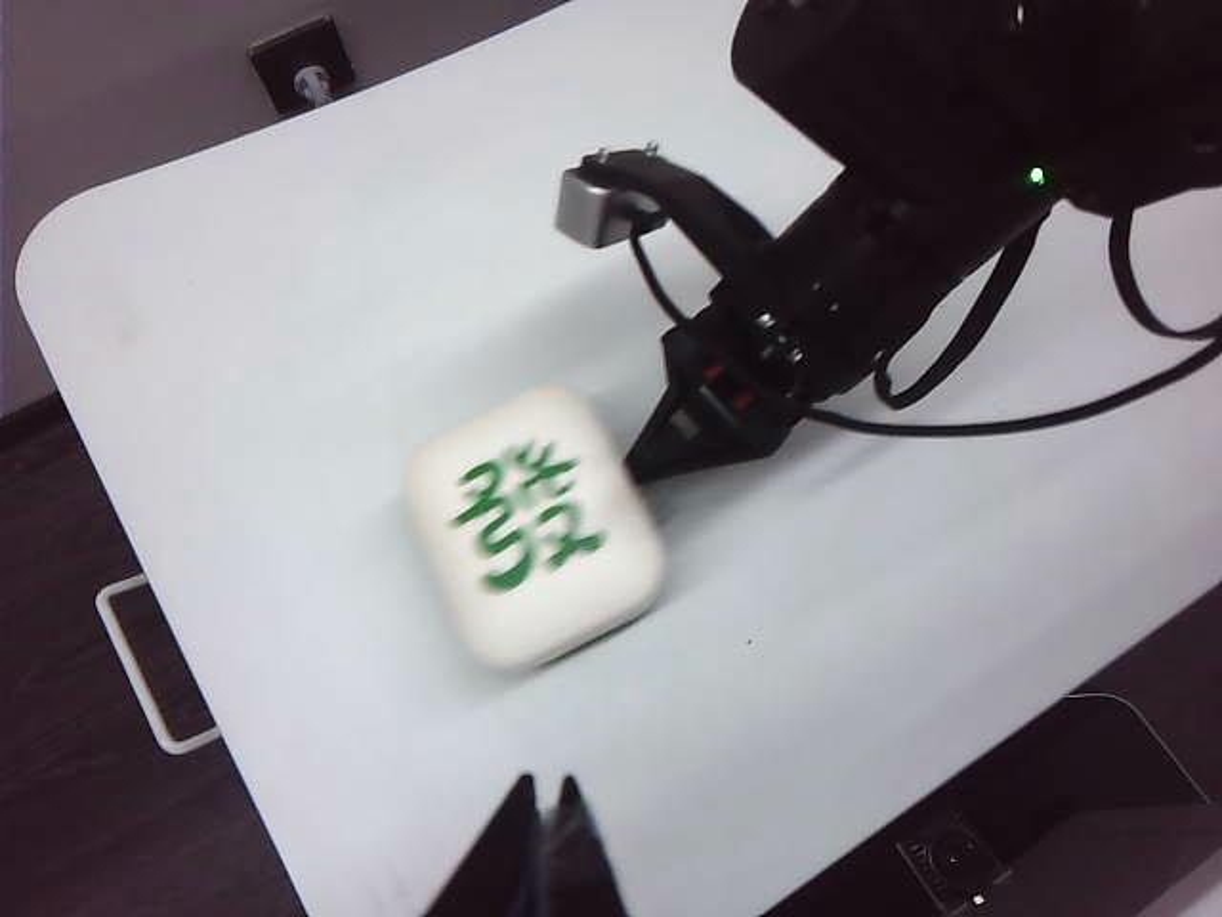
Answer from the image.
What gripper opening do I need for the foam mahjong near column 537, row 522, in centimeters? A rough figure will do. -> approximately 9 centimeters
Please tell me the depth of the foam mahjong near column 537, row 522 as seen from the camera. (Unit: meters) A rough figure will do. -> approximately 0.34 meters
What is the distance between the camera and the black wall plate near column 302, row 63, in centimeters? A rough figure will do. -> approximately 84 centimeters
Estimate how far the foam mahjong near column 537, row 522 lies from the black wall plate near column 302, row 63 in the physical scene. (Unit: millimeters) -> approximately 707 millimeters
